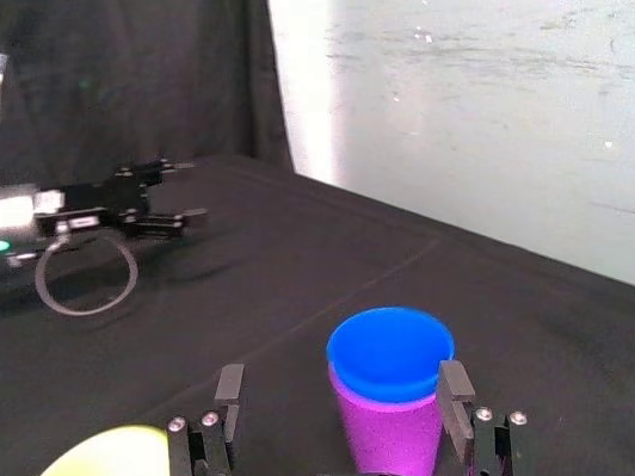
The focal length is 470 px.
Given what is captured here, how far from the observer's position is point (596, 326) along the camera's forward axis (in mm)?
373

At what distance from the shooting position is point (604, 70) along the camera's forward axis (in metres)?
0.606

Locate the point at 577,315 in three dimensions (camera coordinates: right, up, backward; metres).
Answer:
(0.214, -0.064, -0.388)

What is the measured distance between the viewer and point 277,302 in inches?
17.82

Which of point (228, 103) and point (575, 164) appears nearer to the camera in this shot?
point (575, 164)

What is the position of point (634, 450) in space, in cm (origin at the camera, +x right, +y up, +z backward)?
(18.4, -12.4, -27.4)

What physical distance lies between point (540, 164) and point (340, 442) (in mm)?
586

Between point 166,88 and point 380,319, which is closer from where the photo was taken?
point 380,319

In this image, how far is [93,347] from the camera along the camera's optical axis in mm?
415

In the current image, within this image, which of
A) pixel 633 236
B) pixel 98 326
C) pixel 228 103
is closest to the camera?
pixel 98 326

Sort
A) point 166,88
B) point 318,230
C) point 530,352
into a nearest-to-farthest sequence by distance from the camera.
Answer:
point 530,352
point 318,230
point 166,88

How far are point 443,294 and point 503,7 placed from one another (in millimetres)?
486

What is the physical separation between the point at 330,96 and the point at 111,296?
0.737m

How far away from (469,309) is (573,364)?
0.304 ft

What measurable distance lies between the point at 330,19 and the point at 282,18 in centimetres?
13.0

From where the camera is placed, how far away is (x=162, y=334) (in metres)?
0.423

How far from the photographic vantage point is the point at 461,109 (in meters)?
0.800

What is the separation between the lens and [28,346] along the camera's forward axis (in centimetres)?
42.7

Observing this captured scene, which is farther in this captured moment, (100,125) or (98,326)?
(100,125)

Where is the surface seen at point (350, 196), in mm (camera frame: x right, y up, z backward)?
(47, 60, -674)

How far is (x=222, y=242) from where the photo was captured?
57.9 cm

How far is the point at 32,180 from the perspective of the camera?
0.765 meters

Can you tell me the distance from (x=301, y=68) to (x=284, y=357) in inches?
35.19
